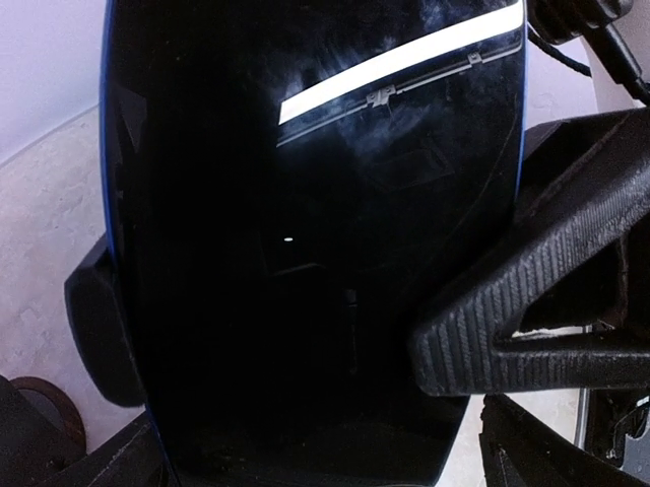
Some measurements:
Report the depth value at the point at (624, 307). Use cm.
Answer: 6.6 cm
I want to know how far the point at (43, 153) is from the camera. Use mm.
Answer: 325 mm
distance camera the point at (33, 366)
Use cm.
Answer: 20.0 cm
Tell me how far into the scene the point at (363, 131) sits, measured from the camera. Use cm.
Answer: 4.9 cm
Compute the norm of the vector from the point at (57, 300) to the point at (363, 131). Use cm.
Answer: 30.4 cm
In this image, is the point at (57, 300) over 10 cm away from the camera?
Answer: Yes
